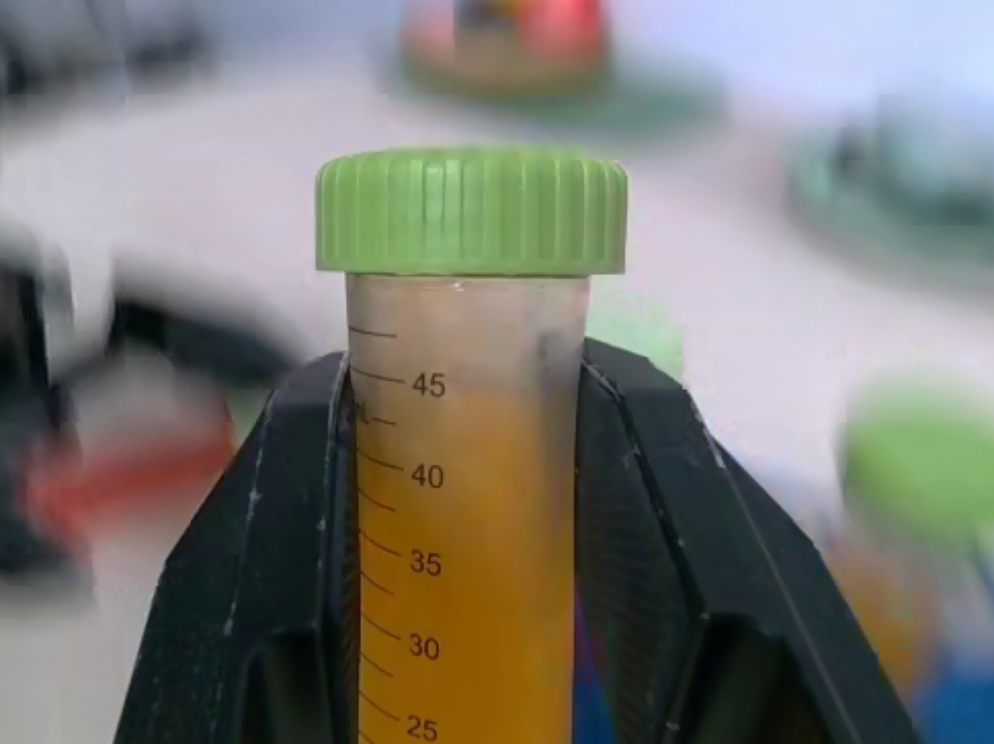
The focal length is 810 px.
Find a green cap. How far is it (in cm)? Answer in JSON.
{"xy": [472, 210], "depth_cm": 8.0}
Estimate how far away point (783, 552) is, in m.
0.062
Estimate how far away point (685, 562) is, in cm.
6.1
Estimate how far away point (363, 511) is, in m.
0.092
